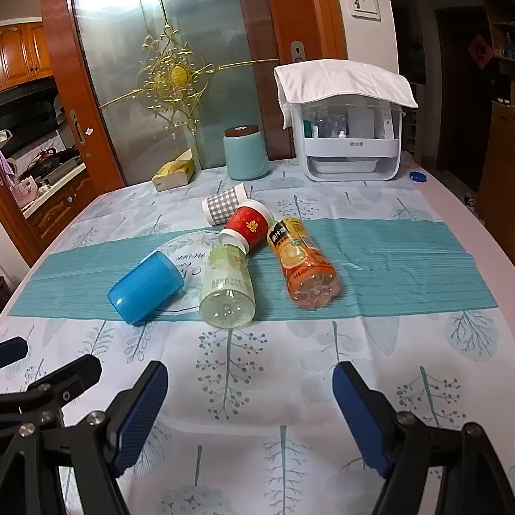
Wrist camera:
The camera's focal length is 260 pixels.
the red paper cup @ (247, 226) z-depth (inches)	15.3
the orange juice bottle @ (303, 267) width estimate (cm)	5.5
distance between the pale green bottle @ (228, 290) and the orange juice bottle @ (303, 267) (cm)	8.9
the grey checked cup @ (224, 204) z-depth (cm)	45.9
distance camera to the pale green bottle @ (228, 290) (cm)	28.4
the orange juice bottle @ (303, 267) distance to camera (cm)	29.5
